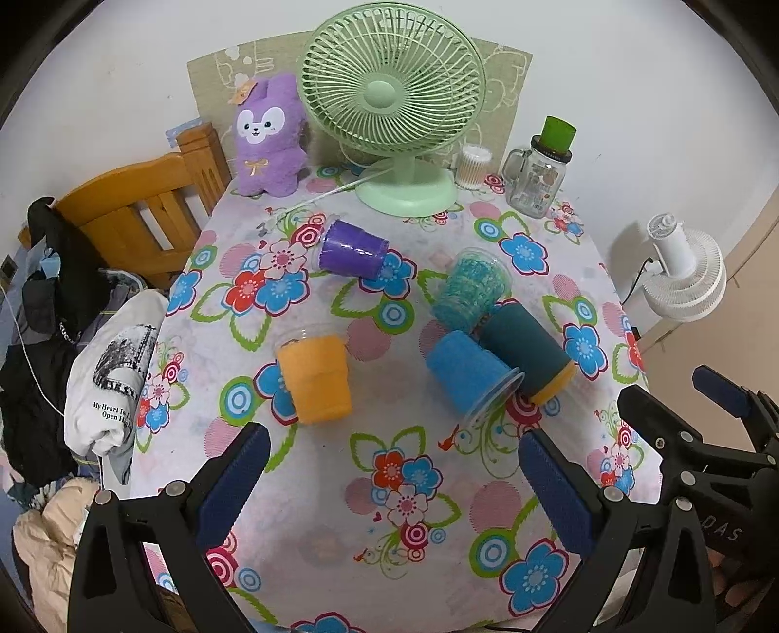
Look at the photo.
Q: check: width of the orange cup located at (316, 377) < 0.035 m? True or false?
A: False
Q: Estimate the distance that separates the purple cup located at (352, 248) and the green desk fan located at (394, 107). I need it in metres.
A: 0.172 m
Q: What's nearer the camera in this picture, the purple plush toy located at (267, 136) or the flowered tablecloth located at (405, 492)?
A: The flowered tablecloth
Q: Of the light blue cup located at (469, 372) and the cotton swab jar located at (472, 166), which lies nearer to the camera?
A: The light blue cup
